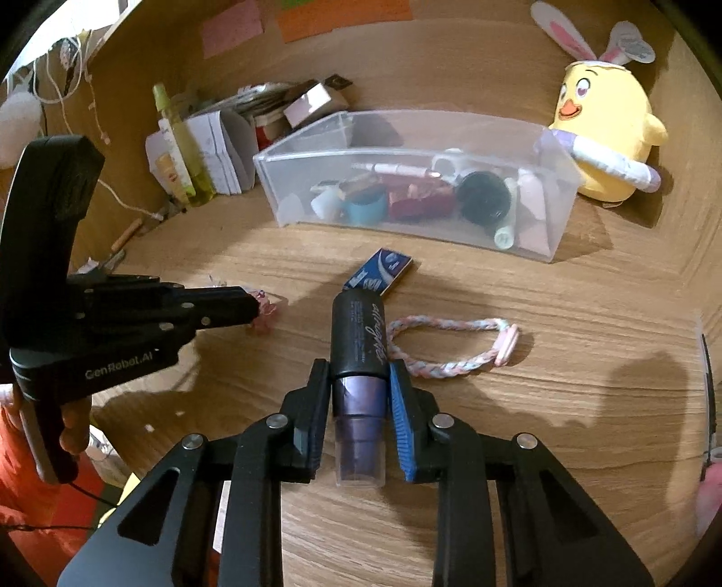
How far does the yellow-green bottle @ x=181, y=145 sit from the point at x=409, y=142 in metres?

Around 0.322 m.

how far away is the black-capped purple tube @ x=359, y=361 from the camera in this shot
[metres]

I'd say 0.109 m.

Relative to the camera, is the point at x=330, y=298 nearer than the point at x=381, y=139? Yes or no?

Yes.

